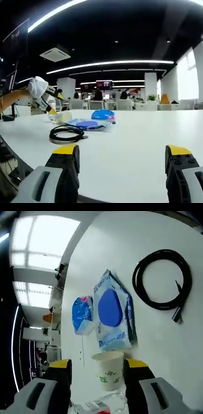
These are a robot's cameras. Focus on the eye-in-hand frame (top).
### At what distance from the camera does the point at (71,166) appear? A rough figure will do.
7 centimetres

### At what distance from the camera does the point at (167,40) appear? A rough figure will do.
260 centimetres

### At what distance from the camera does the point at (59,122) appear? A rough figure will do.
52 centimetres

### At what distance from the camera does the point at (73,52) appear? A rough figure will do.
364 centimetres

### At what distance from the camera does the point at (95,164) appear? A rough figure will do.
18 centimetres

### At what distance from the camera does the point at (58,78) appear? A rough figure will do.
532 centimetres

